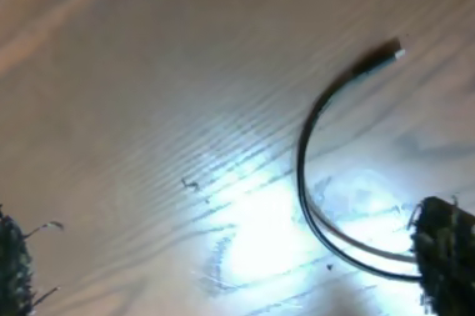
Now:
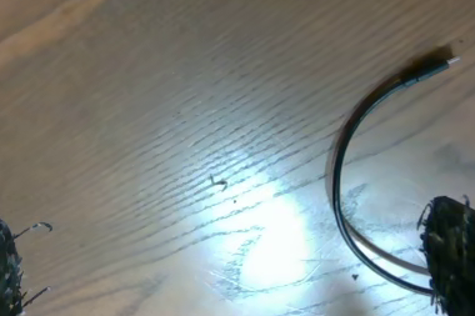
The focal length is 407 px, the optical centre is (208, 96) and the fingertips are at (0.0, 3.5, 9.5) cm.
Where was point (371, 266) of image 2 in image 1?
[341, 256]
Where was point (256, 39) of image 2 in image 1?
[212, 45]
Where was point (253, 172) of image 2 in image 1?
[222, 173]
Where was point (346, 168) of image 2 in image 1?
[309, 163]
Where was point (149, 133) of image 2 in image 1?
[120, 141]
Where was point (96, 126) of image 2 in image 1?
[70, 138]
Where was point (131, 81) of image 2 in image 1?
[99, 93]
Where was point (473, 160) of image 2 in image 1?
[431, 146]
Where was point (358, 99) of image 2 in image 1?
[314, 96]
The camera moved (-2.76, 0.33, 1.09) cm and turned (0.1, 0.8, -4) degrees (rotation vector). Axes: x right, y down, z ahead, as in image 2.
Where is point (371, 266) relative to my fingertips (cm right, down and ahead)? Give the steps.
Same point in image 1: (341, 256)
Lens distortion: small
With the camera's turn undone = (341, 256) rotated by (-0.1, -0.8, 4) degrees = (323, 265)
Parallax in x = 323 − 371 = -48 px
Pixels from centre = 323 − 208 = 115 px
Depth = (focal length × move right − pixels from centre × move ahead) ÷ parallax = (407 × (-2.76) − 115 × 1.09) ÷ (-48) = (-1123.32 − 125.35) ÷ (-48) = -1248.67 ÷ (-48) = 26.0 cm
Right of the camera = (x − centre x) × depth ÷ focal length = (371 − 208) × 26.0 ÷ 407 = 10.4 cm
Down from the camera = (y − centre y) × depth ÷ focal length = (266 − 96) × 26.0 ÷ 407 = 10.9 cm
Offset = (right, down, depth) − fingertips = (10.4, 10.9, 26.0) − (0.0, 3.5, 9.5) = (10.4, 7.4, 16.5) cm
Between the fingers? no
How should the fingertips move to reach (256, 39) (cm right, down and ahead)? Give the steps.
Same point in image 1: (212, 45)
Lens distortion: small
With the camera's turn undone = (212, 45) rotated by (-0.1, -0.8, 4) degrees = (210, 46)
Parallax in x = 210 − 256 = -46 px
Pixels from centre = 210 − 208 = 2 px
Depth = (focal length × move right − pixels from centre × move ahead) ÷ parallax = (407 × (-2.76) − 2 × 1.09) ÷ (-46) = (-1123.32 − 2.18) ÷ (-46) = -1125.5 ÷ (-46) = 24.5 cm
Right of the camera = (x − centre x) × depth ÷ focal length = (256 − 208) × 24.5 ÷ 407 = 2.9 cm
Down from the camera = (y − centre y) × depth ÷ focal length = (39 − 96) × 24.5 ÷ 407 = -3.4 cm
Offset = (right, down, depth) − fingertips = (2.9, -3.4, 24.5) − (0.0, 3.5, 9.5) = (2.9, -6.9, 15.0) cm
Between the fingers? no
